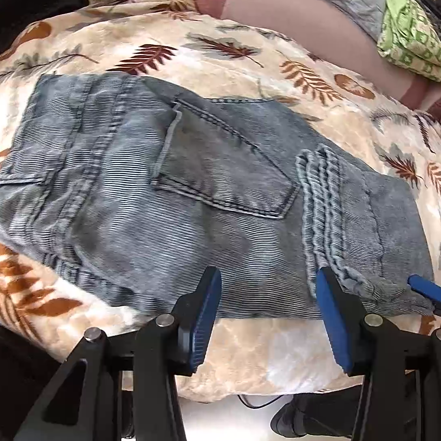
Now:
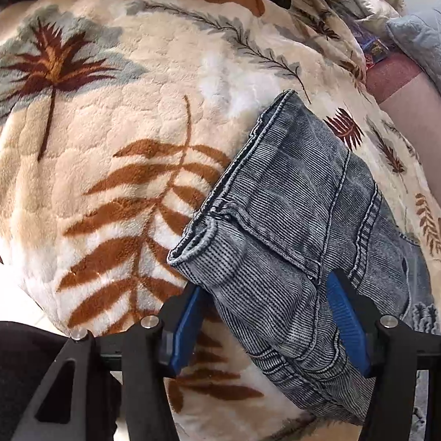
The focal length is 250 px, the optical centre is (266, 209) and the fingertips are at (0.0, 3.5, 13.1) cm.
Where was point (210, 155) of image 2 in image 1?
[1, 155]
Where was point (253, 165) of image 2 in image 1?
[16, 142]
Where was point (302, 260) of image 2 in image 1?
[33, 175]
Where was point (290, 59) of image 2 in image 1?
[72, 46]
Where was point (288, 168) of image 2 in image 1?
[34, 126]
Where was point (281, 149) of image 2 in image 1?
[33, 117]
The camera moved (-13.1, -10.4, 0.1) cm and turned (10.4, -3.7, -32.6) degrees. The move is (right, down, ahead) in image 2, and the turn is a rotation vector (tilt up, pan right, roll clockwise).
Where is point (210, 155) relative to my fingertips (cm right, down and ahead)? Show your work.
Match in image 1: (1, 155)
Lens distortion: too large to triangulate
Estimated depth ≈ 14.6 cm
Right of the camera ≈ -3.4 cm
Down from the camera ≈ -3.3 cm
From the fingertips = (right, down, depth) − fingertips = (-3.4, -3.3, 14.6) − (0.0, 3.5, 13.1) = (-3.4, -6.8, 1.5) cm
Between the fingers? no
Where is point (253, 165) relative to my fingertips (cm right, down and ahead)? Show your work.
Match in image 1: (16, 142)
Lens distortion: too large to triangulate
Estimated depth ≈ 14.5 cm
Right of the camera = (x − centre x) × depth / focal length = (253 − 266) × 14.5 / 250 = -0.8 cm
Down from the camera = (y − centre y) × depth / focal length = (165 − 209) × 14.5 / 250 = -2.6 cm
From the fingertips = (right, down, depth) − fingertips = (-0.8, -2.6, 14.5) − (0.0, 3.5, 13.1) = (-0.8, -6.1, 1.4) cm
Between the fingers? no
